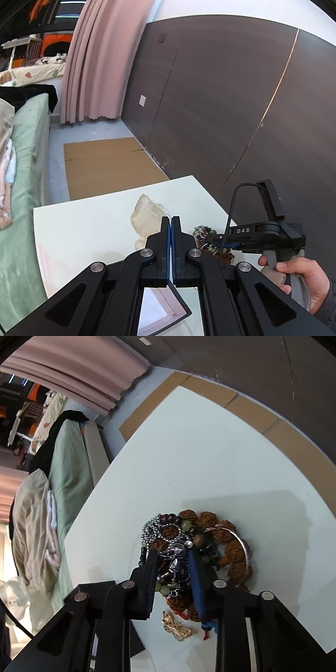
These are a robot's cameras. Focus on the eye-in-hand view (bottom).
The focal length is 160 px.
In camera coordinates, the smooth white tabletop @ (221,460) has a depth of 13.8 cm.
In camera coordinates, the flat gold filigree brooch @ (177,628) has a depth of 12.9 cm.
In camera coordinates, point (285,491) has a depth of 9.8 cm.
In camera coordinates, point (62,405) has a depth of 106.7 cm.
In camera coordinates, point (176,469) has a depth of 16.9 cm.
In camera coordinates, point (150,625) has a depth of 15.3 cm.
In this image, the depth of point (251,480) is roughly 11.8 cm.
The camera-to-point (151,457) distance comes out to 19.7 cm.
